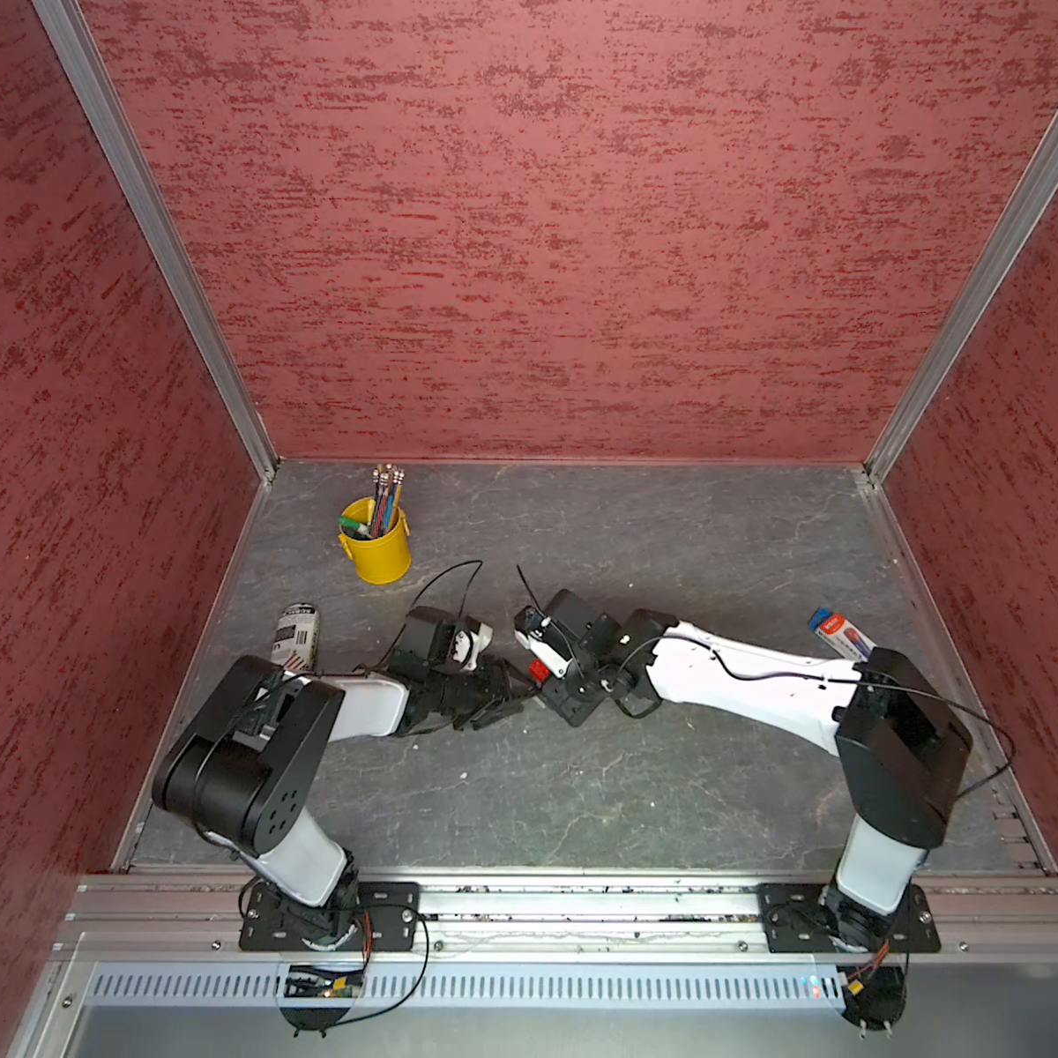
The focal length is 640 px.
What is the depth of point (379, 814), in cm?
83.3
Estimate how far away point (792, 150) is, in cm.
82.4
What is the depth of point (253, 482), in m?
1.26
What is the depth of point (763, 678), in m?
0.53
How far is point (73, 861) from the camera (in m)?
0.77
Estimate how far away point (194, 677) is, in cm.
100.9
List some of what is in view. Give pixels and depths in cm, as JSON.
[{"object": "coloured pencils in cup", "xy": [388, 480], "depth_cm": 97.0}, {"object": "yellow pencil cup", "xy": [378, 558], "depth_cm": 101.0}, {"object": "aluminium front rail", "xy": [563, 914], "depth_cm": 76.8}, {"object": "perforated cable duct", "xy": [386, 987], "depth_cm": 71.7}]
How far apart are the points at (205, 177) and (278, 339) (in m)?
0.25
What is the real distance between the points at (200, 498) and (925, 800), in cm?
104.8
